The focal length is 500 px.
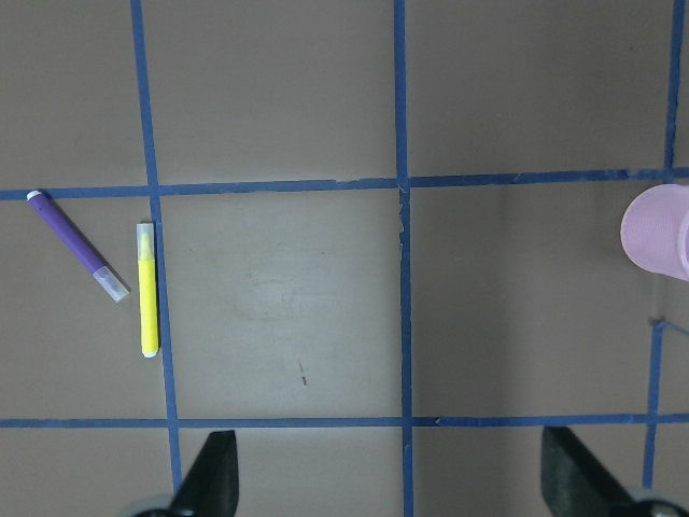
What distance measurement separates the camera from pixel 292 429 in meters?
0.512

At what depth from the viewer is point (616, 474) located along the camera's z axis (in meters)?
0.502

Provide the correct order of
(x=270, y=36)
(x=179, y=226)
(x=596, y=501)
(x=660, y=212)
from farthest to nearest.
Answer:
(x=179, y=226) → (x=270, y=36) → (x=660, y=212) → (x=596, y=501)

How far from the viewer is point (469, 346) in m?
0.490

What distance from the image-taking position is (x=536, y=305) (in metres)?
0.481

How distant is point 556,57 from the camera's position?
1.464ft

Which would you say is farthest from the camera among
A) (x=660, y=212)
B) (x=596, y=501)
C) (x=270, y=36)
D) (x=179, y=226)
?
(x=179, y=226)

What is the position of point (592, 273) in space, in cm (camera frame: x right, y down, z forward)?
(23.3, 1.2, 47.3)

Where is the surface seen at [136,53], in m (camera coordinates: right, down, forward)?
(-0.196, -0.193, 0.463)

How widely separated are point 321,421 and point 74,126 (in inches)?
14.80

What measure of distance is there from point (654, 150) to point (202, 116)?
0.417m

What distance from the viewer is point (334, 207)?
1.562 feet

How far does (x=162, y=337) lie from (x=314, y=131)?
255 mm

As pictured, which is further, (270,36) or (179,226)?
(179,226)

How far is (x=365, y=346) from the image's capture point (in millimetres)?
495

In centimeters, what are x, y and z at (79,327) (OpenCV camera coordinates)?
(-27.3, 6.9, 50.7)

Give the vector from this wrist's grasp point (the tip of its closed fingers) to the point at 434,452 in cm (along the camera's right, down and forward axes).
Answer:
(7.6, 13.9, 34.8)

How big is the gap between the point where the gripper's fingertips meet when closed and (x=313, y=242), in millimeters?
333

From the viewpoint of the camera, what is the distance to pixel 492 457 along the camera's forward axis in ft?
1.660

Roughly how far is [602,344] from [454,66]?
0.980 feet

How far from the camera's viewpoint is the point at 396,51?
452 millimetres

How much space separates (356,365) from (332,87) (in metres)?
0.268

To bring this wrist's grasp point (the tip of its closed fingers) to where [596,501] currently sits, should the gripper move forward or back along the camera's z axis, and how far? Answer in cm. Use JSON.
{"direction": "back", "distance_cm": 4.7}

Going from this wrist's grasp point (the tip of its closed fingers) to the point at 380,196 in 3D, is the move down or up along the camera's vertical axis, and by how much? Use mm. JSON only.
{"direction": "up", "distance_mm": 118}

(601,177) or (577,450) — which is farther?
(601,177)

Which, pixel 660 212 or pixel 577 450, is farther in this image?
pixel 660 212

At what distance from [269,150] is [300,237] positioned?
0.286ft
